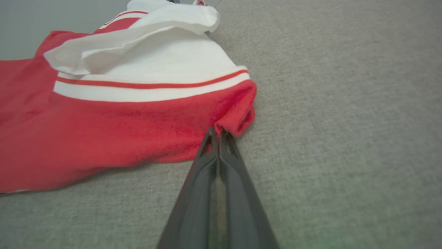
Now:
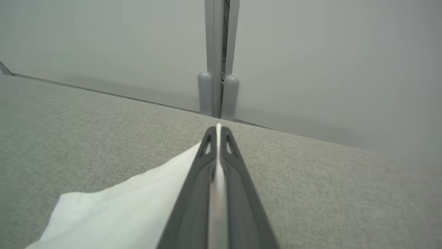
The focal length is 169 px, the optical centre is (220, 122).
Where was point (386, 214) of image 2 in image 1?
out of view
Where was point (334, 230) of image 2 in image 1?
out of view
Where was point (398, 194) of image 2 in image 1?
out of view
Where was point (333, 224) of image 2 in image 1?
out of view
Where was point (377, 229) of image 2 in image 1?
out of view
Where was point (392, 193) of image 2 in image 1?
out of view
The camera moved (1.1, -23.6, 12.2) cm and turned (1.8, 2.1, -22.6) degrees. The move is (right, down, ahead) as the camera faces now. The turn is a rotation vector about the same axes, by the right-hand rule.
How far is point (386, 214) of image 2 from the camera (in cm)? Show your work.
In image 1: out of view, so can't triangulate
Depth by eye ≈ 13.9 cm
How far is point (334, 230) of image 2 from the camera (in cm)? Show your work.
In image 1: out of view, so can't triangulate
Depth by eye ≈ 12.7 cm
